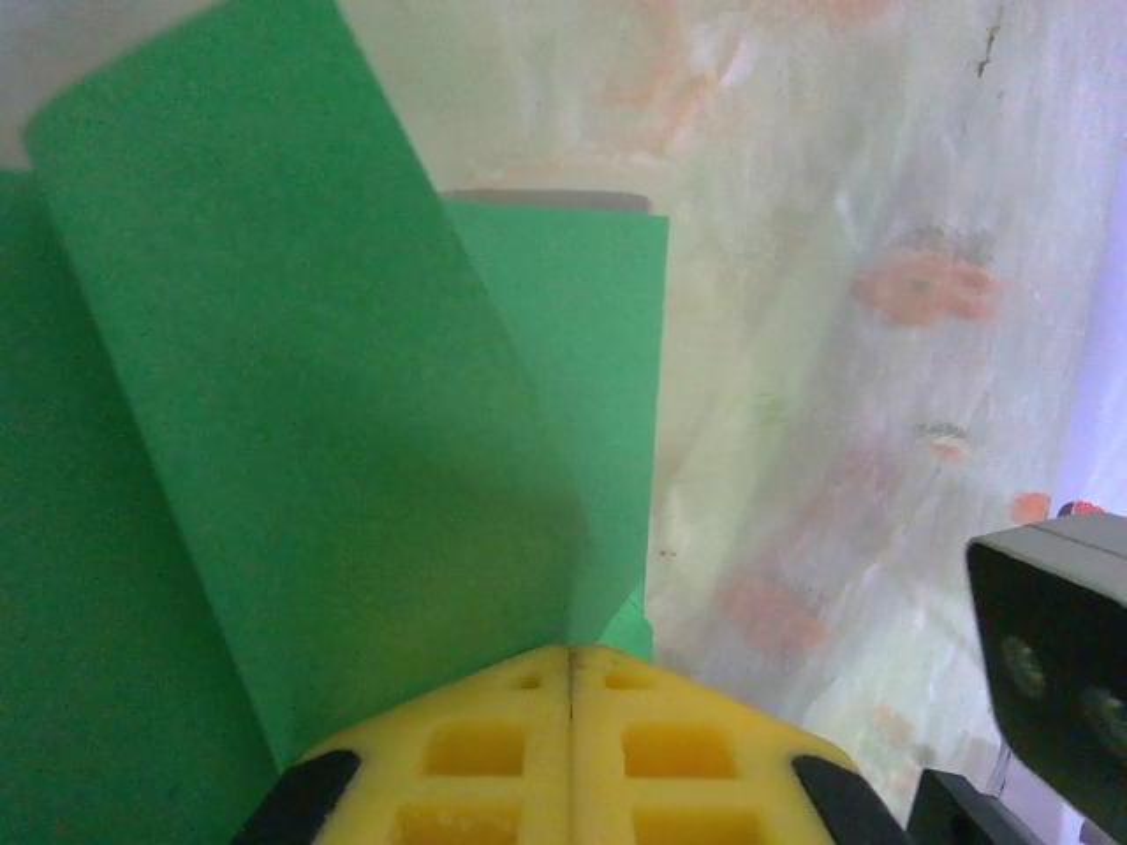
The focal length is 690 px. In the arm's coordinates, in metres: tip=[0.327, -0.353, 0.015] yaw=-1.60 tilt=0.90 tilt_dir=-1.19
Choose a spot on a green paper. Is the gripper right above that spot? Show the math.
Green paper: pixel (358, 453)
Going straight down, the gripper lands at: (570, 638)
Offset right in the image ≈ -0.031 m
Offset up in the image ≈ 0.032 m
Image right, in the arm's axes = (cos(yaw), sin(yaw)) = (cos(-1.60), sin(-1.60)) = (-0.029, -1.000)
Image up, in the arm's axes = (-sin(yaw), cos(yaw)) = (1.000, -0.029)
Move = offset right * image right + offset up * image up = -0.031 * (-0.029, -1.000) + 0.032 * (1.000, -0.029) = (0.033, 0.030) m
Goal = tip + move = (0.327, -0.353) + (0.033, 0.030) = (0.360, -0.323) m
Length of the move = sqrt(0.033^2 + 0.030^2) = 0.045 m
Lined up (within 0.02 m)? 0.045 >= 0.02, so no
